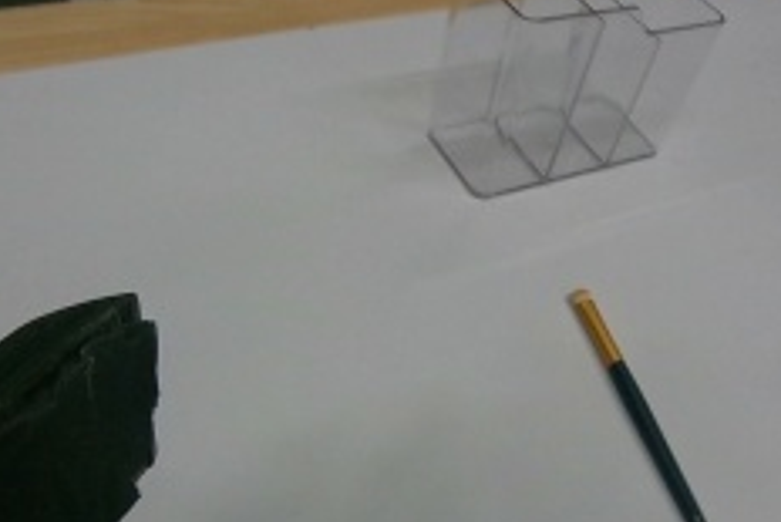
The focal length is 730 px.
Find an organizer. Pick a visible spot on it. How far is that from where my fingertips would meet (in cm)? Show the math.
Where the fingertips would meet: pixel (496, 348), depth ≈ 11.4 cm
Organizer: pixel (573, 62), depth ≈ 32.9 cm
Forward = object depth - fingertip depth = 32.9 - 11.4 = 21.5 cm
Right of the fingertips ≈ 5.3 cm
Down from the fingertips ≈ -11.5 cm
Distance = √(forward² + right² + down²) = √(21.5² + 5.3² + (-11.5)²) = 25.0 cm
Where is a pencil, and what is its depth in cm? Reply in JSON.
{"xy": [654, 442], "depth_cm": 29.8}
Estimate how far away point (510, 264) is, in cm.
35.3
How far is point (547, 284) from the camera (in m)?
0.348
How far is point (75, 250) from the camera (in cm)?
31.6
